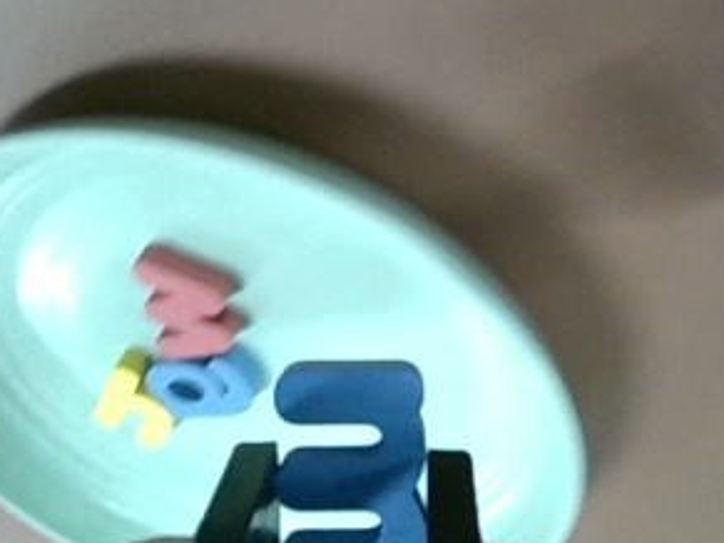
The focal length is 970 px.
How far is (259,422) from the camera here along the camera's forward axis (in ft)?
0.989

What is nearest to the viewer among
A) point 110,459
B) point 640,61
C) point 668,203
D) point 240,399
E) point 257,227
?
point 640,61

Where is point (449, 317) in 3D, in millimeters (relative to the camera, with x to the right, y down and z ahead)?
(22, 11, 246)

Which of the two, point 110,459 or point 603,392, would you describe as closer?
point 603,392

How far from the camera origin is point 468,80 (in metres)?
0.206

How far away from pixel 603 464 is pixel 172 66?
0.542 ft

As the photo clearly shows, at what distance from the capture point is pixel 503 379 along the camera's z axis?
0.824 ft

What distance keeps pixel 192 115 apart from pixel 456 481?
121 millimetres

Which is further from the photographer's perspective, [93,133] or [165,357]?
[165,357]

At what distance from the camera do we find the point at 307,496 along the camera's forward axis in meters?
0.156

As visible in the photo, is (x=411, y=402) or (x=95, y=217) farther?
(x=95, y=217)

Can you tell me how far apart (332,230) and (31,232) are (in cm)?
8.8

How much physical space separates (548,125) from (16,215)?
144 mm

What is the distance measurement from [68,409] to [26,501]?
0.115 feet

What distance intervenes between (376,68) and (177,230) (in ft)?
0.245

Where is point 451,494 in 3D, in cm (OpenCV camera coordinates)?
(1.3, 3.2, 14.6)

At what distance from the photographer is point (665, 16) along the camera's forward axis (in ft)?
0.607

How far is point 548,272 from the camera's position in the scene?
238 mm

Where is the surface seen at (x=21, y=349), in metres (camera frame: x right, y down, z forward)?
(-0.104, 0.023, 0.305)

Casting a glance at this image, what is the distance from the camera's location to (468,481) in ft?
0.488

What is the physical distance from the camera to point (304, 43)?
21.0 cm

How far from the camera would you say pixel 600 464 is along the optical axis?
11.16 inches

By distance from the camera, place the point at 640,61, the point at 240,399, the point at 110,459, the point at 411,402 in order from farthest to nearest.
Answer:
the point at 110,459, the point at 240,399, the point at 640,61, the point at 411,402
